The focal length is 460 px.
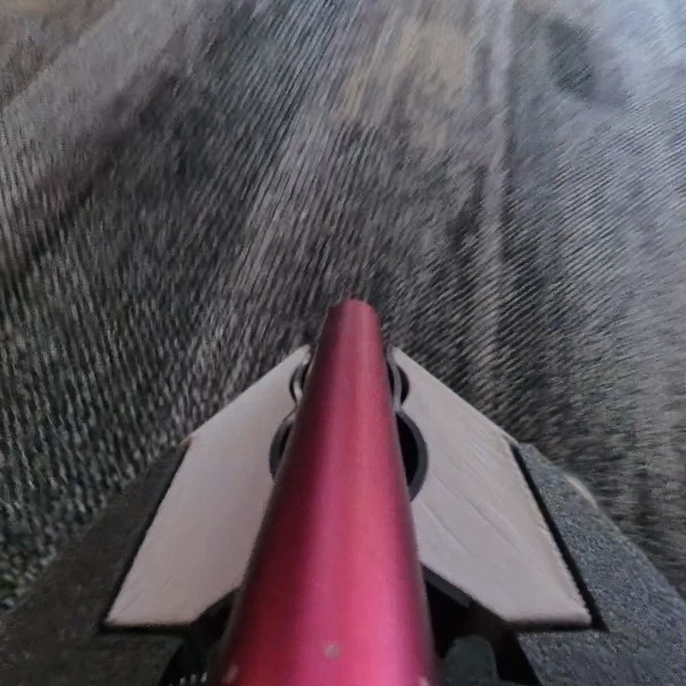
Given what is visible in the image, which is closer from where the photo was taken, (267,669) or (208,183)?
(267,669)

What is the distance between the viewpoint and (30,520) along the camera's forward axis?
0.902 ft

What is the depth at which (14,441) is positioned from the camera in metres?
0.301

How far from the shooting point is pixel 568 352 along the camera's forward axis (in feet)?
1.422

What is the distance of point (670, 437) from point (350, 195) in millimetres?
383

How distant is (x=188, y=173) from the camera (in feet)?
1.561

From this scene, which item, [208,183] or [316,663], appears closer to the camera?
[316,663]

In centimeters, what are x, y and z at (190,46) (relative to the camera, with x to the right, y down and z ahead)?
(-17.9, -34.3, 60.0)

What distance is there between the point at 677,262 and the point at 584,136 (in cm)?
22.8

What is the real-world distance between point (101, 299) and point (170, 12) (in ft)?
1.486

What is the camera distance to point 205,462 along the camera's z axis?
0.088m

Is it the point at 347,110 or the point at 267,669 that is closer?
the point at 267,669

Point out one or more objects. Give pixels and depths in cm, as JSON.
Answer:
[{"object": "metallic red tapered tube", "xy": [330, 620], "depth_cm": 5.1}]

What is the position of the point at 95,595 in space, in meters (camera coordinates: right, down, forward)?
(-0.035, 0.036, 0.063)

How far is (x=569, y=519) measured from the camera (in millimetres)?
74

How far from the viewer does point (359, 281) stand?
1.435 ft

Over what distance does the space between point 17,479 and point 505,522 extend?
0.320 metres

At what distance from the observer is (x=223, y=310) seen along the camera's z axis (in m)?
0.390
